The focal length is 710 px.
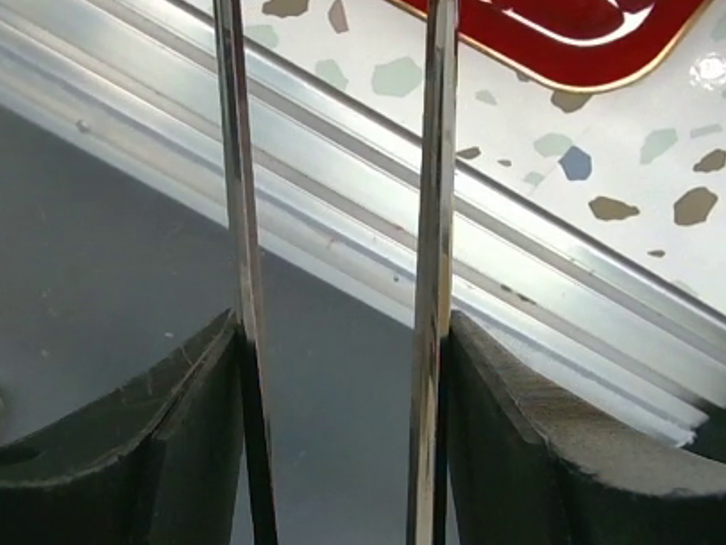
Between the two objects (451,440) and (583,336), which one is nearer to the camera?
(451,440)

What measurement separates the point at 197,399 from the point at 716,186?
24.1 centimetres

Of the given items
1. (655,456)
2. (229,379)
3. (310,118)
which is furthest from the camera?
(310,118)

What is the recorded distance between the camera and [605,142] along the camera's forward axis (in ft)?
0.88

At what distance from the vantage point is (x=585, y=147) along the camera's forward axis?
0.27 m

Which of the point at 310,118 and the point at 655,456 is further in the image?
the point at 310,118

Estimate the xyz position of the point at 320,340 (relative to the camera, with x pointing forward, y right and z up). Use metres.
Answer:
(0.365, -0.022, -0.035)

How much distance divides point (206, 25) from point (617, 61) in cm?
15.3

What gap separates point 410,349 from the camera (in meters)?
0.36

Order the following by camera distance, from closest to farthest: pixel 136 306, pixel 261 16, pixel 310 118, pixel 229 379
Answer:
pixel 229 379, pixel 261 16, pixel 310 118, pixel 136 306

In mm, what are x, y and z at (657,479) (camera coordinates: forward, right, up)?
(62, 25, -18)

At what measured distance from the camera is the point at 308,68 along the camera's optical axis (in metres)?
0.27

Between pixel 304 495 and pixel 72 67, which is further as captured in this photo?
pixel 304 495

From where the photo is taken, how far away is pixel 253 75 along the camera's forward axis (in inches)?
11.04

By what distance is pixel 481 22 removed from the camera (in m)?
0.24

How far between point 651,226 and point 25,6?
0.893ft

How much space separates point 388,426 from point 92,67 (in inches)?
9.47

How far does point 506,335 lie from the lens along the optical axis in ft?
1.12

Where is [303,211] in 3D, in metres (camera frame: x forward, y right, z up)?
(0.317, -0.027, 0.028)

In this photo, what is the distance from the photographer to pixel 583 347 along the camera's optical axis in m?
0.34

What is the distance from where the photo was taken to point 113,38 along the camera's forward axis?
28.2cm

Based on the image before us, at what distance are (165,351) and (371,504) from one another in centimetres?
16.4

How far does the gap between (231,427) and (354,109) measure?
185mm
